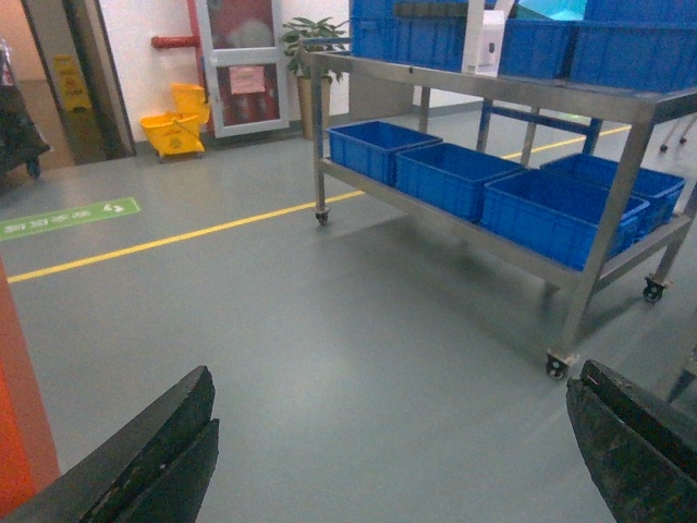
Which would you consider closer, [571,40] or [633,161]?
[633,161]

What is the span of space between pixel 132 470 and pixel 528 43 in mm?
1719

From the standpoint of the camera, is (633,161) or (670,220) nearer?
(633,161)

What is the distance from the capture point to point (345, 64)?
1.921 metres

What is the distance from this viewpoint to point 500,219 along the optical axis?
1.530m

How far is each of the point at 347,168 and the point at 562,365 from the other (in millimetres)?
1299

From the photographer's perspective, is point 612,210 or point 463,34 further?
point 463,34

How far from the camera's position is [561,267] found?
1.369 meters

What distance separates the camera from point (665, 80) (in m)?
1.229

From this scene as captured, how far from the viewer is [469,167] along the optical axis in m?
1.952

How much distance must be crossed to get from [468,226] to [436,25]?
2.444ft

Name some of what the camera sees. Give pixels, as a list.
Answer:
- orange panel (16, 437)

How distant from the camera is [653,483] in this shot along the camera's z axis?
7.6cm

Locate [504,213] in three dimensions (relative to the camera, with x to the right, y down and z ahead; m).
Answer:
(0.497, -0.204, 1.504)

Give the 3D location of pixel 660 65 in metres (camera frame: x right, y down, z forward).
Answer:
(0.844, -0.581, 1.228)

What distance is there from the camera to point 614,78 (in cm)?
133.2

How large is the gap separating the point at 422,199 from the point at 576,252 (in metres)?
0.667

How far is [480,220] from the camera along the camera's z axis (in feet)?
5.315
